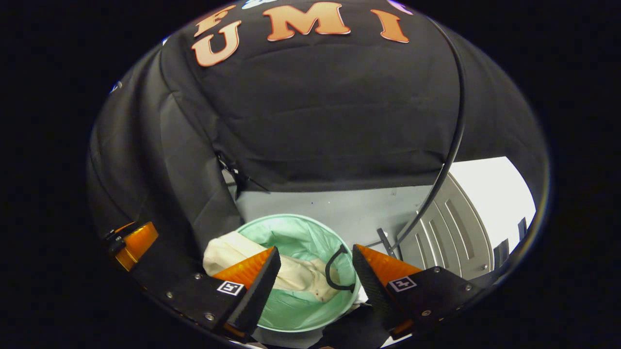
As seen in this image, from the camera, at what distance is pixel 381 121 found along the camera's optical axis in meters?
0.737

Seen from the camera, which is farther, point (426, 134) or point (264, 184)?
point (264, 184)

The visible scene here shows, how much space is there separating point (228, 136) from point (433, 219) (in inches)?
45.15

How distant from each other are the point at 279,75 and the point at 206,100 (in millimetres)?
460

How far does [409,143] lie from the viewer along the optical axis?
821mm

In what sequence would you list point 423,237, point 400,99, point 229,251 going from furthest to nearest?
point 400,99, point 423,237, point 229,251

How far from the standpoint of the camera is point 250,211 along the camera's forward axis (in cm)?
105.4

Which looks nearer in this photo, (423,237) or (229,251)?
(229,251)

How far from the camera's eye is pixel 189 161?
2.187ft

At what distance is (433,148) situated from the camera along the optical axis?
0.821m

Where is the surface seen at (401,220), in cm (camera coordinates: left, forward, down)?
(-58.7, 87.0, 31.6)

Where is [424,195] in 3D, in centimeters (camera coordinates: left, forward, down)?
(-85.8, 95.5, 15.2)

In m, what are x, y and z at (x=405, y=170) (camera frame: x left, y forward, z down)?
(-0.686, 1.002, -0.061)

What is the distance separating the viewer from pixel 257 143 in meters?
0.885

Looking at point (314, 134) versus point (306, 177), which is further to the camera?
point (306, 177)

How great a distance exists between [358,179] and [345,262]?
85.5 centimetres

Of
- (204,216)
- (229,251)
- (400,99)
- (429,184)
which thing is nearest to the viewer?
(229,251)

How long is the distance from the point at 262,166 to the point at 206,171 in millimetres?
396

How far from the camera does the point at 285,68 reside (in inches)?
20.99

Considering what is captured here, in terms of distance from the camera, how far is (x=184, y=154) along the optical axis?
63.3cm

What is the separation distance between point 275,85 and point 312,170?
0.651 meters

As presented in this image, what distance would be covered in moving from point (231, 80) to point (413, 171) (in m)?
1.365

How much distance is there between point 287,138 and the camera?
2.803 ft
